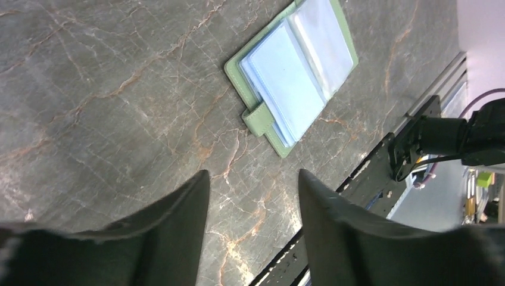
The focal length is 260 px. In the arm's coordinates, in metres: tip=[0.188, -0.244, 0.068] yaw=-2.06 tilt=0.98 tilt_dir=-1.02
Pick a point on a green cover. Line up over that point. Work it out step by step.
Green cover: at (256, 116)
Where the gripper would land: (205, 163)
Gap right in the image ~ 0.040 m
Gap up in the image ~ 0.036 m
Image right, in the arm's axes = (cos(yaw), sin(yaw)) = (cos(-2.06), sin(-2.06)) = (-0.470, -0.883)
Image up, in the arm's axes = (-sin(yaw), cos(yaw)) = (0.883, -0.470)
Move = gap right * image right + gap up * image up = 0.040 * (-0.470, -0.883) + 0.036 * (0.883, -0.470) = (0.013, -0.052) m
New position = tip + move = (0.188, -0.244) + (0.013, -0.052) = (0.201, -0.296) m
Distance to move = sqrt(0.013**2 + (-0.052)**2) = 0.054 m
Lined up before moving (within 0.02 m)? 0.054 >= 0.02, so no
